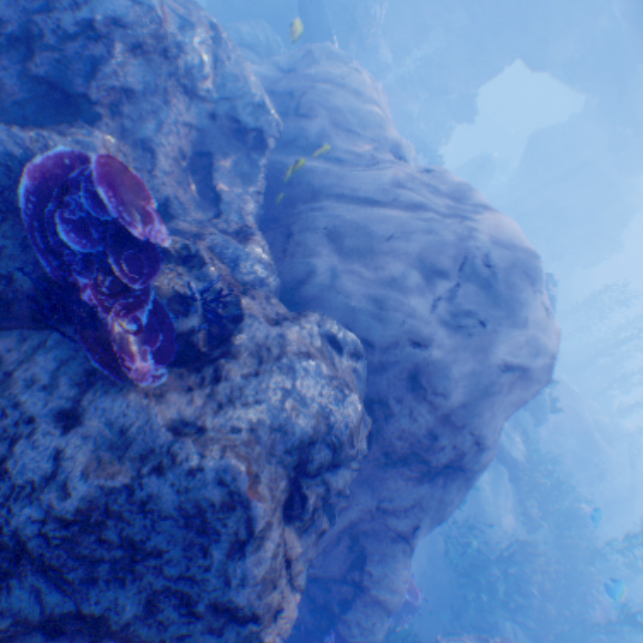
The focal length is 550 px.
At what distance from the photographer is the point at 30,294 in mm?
4508

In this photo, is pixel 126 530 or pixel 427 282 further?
pixel 427 282

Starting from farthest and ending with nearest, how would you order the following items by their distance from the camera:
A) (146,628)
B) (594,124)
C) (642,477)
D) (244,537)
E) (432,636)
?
(594,124) → (642,477) → (432,636) → (244,537) → (146,628)

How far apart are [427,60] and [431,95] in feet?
5.82

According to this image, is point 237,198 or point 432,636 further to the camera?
point 432,636

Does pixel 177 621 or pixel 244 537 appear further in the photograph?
pixel 244 537

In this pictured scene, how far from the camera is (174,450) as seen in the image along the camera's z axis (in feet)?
14.6

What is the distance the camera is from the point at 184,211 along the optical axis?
7.23 m

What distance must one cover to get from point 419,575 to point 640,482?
22.0 meters

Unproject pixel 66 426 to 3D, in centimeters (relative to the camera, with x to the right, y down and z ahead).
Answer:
(-181, 71, 427)

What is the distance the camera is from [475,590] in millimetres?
13729

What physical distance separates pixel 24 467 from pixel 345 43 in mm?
22051

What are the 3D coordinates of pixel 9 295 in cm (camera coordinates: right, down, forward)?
(-248, -25, 466)

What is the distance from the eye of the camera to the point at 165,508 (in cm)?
427

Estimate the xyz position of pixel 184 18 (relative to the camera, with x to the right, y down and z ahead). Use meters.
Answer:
(-1.96, -4.39, 7.61)

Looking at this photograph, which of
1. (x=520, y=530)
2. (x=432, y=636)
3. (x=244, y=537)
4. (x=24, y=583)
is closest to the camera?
(x=24, y=583)

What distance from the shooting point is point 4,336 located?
450cm

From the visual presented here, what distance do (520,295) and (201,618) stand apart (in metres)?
5.96

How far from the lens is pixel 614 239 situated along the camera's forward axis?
36.8 meters

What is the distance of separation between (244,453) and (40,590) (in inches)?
61.5

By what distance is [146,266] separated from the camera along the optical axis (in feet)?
15.9

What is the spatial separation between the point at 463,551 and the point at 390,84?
20506mm

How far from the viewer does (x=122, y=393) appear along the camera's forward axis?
15.0 feet
